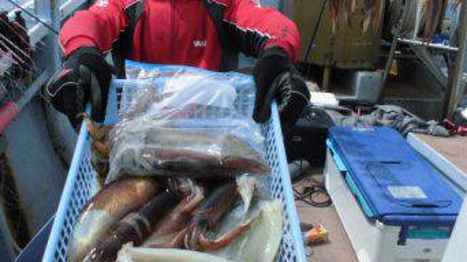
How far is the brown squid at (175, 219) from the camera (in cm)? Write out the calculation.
Edges: (193, 182), (160, 247)
Real size ~ 21.1 cm
Apparent size = sqrt((193 - 160)**2 + (247 - 182)**2) = 73 px
Focal length ~ 460 px
Distance = focal length * real size / apparent size = 460 * 21.1 / 73 = 133.0 cm
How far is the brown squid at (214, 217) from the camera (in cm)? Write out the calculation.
Edges: (186, 248), (255, 182)
Real size ~ 27.2 cm
Apparent size = sqrt((255 - 186)**2 + (248 - 182)**2) = 95 px
Distance = focal length * real size / apparent size = 460 * 27.2 / 95 = 131.7 cm
